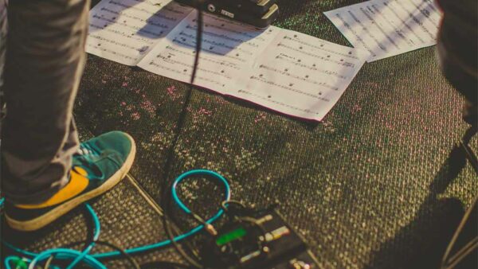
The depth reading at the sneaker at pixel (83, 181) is 1061 mm.
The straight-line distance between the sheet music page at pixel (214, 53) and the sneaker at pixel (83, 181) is 402 mm.
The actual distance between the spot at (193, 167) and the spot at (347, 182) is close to 261 mm.
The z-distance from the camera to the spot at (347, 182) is 1123 mm.
